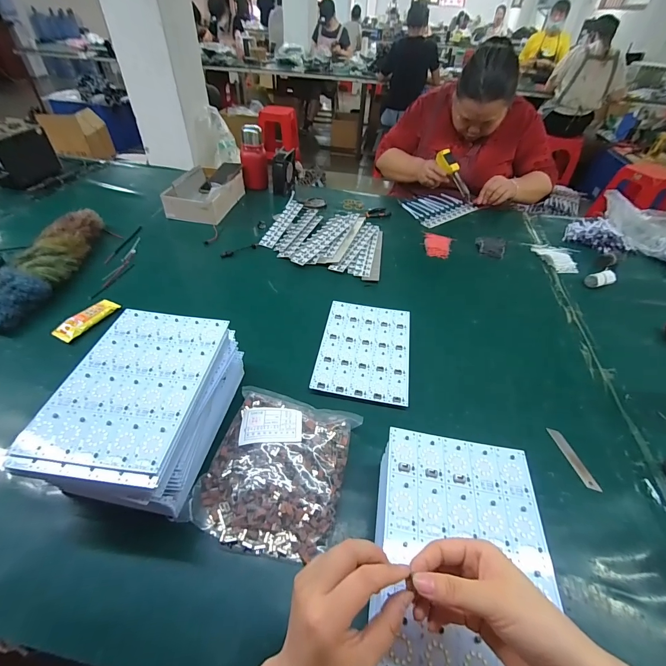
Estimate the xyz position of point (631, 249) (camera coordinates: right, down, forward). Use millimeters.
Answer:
(810, -227, 923)

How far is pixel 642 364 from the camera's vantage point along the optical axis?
638mm

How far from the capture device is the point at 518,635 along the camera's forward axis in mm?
224

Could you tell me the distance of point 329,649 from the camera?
0.715 feet

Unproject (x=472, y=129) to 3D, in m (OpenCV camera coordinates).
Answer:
(0.439, -0.641, 1.062)

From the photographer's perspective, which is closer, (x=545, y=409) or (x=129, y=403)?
(x=129, y=403)

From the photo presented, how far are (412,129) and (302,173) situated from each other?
1546 millimetres

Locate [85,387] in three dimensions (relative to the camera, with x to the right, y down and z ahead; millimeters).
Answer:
(-308, 67, 411)

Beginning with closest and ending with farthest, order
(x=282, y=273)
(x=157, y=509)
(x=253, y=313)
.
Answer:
(x=157, y=509) → (x=253, y=313) → (x=282, y=273)

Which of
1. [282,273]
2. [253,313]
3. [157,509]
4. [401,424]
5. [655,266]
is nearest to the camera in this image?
[157,509]

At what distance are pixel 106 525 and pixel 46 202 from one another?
41.13 inches

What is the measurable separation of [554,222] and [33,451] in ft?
4.21

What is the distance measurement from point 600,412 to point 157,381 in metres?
0.69

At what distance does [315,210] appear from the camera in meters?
1.00

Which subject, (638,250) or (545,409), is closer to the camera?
(545,409)

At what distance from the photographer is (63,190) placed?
103.6 cm

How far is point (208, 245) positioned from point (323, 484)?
691mm

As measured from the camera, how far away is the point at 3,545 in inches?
14.76

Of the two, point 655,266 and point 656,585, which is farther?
point 655,266

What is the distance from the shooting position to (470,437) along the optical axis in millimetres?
523

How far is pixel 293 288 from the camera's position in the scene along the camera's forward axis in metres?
0.76

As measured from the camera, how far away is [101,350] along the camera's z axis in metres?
0.45

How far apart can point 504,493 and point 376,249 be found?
0.64m
